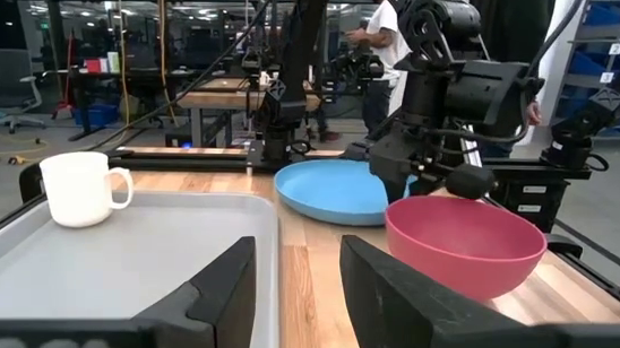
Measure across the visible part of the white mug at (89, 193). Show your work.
Real span: about 11.1 cm
Edge pixels: (81, 152), (96, 223)
Span in pixels = sqrt((96 - 81)^2 + (223 - 152)^2) = 73 px
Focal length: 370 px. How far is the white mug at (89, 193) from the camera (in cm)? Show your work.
Depth = focal length * real span / span in pixels = 370 * 11.1 / 73 = 56.3 cm
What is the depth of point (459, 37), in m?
0.430
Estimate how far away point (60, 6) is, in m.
4.145
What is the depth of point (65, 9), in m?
4.154
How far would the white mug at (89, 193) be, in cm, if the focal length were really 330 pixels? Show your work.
Depth = focal length * real span / span in pixels = 330 * 11.1 / 73 = 50.2 cm
